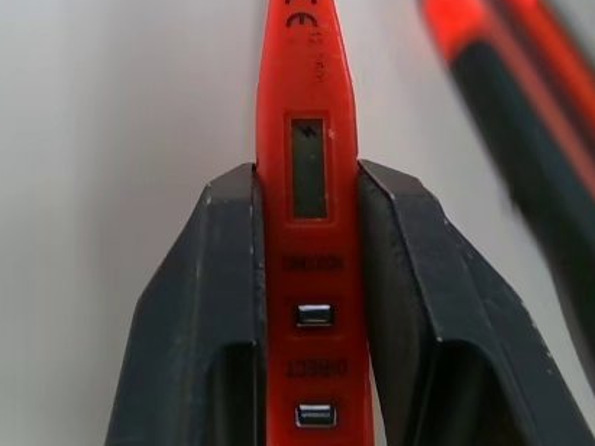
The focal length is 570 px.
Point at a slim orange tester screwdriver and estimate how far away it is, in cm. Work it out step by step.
Position in the image: (296, 93)
Edges: (255, 144), (357, 141)
Apparent size = √((357 − 255)² + (144 − 141)²) = 102 px
Physical size ≈ 1.6 cm
Distance from the camera = focal length × physical size / apparent size = 570 × 1.6 / 102 = 8.9 cm
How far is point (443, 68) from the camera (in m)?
0.14
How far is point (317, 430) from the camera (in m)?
0.08
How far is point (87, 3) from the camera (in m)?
0.13
